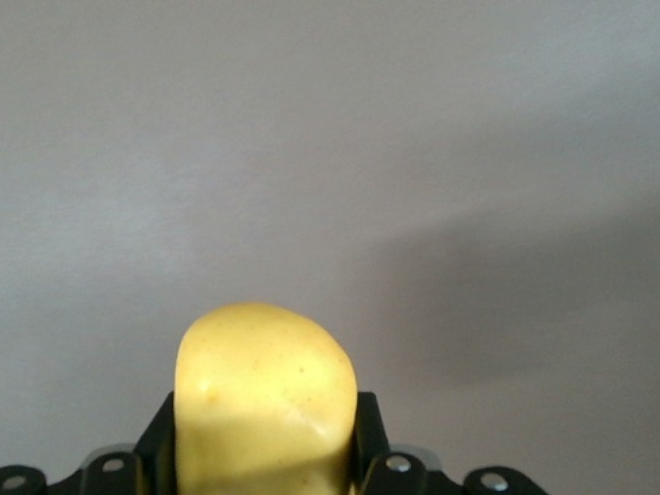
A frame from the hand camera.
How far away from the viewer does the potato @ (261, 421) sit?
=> ~0.129 metres.
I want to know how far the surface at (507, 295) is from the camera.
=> ~0.301 metres.
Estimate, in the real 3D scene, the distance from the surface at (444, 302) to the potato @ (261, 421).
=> ~0.195 metres.
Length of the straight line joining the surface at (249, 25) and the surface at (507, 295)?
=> ~0.213 metres.
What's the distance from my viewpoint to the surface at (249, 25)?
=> ~0.296 metres.
